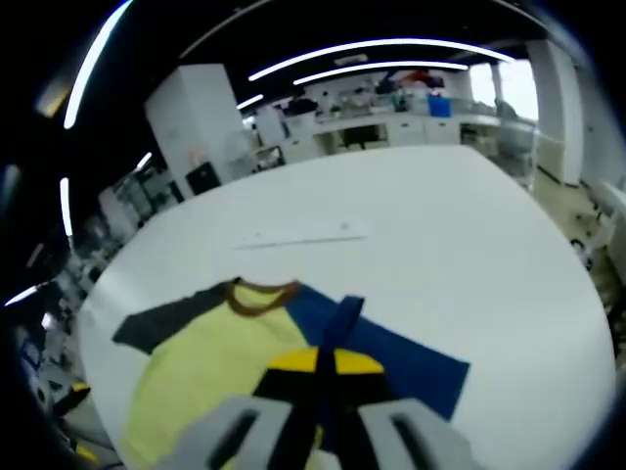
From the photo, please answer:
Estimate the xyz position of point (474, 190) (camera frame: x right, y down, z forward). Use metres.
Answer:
(0.329, -0.132, 0.334)

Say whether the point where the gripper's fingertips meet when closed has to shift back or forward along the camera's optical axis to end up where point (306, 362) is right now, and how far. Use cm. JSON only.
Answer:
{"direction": "back", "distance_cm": 3.9}

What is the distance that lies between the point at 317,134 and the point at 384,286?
2.247 metres

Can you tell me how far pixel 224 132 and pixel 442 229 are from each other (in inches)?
118.62

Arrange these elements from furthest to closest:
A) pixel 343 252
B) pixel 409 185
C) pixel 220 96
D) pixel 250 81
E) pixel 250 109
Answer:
pixel 250 109 → pixel 250 81 → pixel 220 96 → pixel 409 185 → pixel 343 252

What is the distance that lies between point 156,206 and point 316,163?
484.1cm

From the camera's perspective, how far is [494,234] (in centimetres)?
24.1

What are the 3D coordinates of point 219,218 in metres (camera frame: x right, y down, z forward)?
(-0.327, -0.109, 0.603)

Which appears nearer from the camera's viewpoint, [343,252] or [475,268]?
[475,268]

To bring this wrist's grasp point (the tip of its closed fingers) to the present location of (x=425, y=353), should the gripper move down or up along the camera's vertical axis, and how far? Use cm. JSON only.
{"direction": "down", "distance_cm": 4.3}

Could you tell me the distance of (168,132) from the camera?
1948 mm

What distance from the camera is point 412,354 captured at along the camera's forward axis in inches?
6.55

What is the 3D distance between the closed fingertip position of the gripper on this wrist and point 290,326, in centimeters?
12.6

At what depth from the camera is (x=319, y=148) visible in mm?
2085

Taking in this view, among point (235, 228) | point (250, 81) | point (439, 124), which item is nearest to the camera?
point (235, 228)

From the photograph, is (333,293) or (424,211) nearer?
(333,293)

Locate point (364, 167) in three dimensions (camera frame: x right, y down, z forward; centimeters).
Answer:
(12.7, -24.5, 55.2)

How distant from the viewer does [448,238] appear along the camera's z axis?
271mm

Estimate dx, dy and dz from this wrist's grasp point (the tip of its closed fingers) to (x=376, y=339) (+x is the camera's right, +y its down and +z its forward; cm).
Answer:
(4.5, 3.3, 6.4)

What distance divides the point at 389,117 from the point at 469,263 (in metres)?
2.042

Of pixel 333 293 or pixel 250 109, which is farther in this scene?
pixel 250 109

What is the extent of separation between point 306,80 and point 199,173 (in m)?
4.087

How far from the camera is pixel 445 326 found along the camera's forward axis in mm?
184

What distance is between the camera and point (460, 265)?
231 millimetres

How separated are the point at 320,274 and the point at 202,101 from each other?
3053mm

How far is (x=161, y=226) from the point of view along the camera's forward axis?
34.46 inches

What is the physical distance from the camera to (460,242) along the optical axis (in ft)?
0.846
